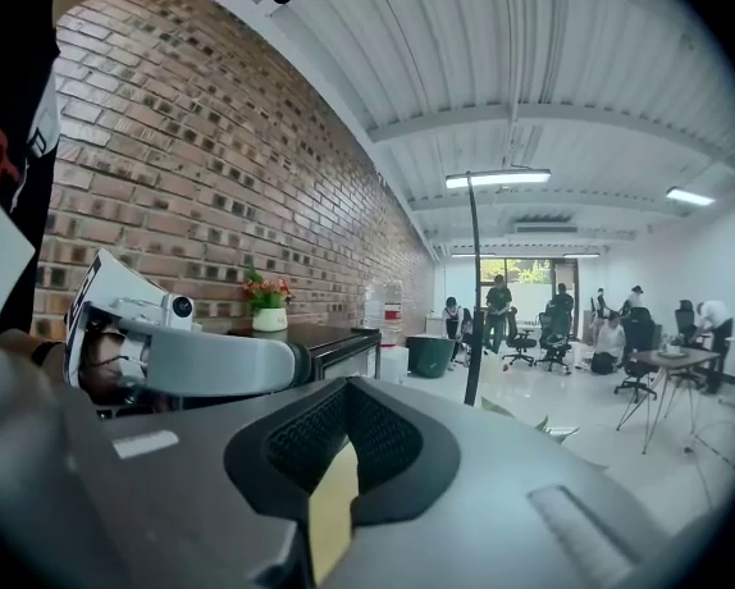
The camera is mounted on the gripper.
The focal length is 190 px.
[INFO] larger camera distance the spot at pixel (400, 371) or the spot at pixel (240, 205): spot at pixel (400, 371)
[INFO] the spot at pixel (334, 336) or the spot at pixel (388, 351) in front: spot at pixel (334, 336)
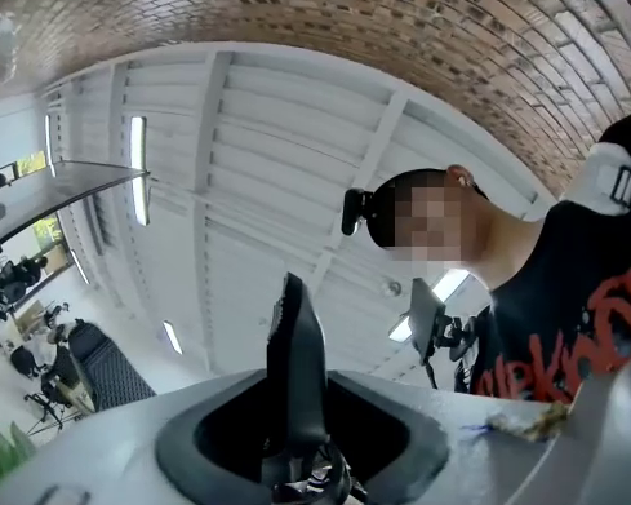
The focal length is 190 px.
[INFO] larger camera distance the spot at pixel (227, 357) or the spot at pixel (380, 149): spot at pixel (227, 357)
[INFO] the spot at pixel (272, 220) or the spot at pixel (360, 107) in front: spot at pixel (360, 107)
